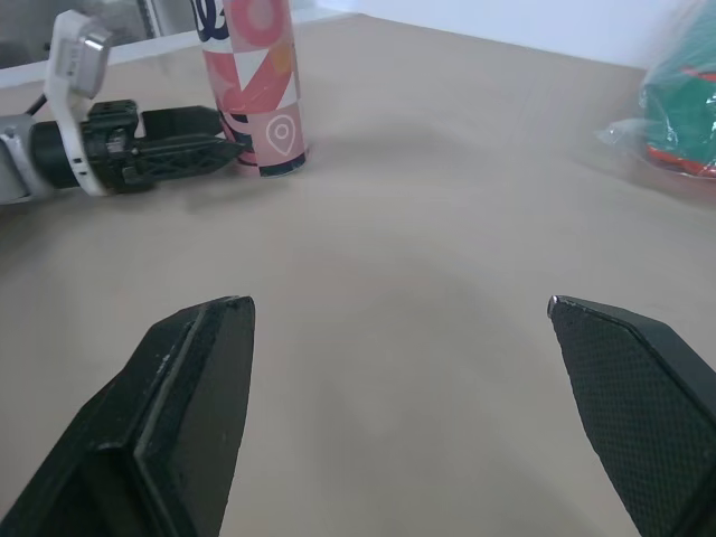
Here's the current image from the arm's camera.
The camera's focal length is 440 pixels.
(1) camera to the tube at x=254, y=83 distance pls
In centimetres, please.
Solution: That's 30.4 cm.
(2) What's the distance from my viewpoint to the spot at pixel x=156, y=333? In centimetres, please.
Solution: The spot at pixel x=156, y=333 sits about 7.0 cm away.
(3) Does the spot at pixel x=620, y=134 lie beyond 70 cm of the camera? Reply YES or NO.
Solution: NO
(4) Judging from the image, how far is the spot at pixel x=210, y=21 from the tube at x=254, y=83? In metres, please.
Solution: I'd say 0.045 m.
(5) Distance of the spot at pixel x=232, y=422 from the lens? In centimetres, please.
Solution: Roughly 7.8 cm from the viewpoint.
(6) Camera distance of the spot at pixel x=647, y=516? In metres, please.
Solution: Roughly 0.067 m.
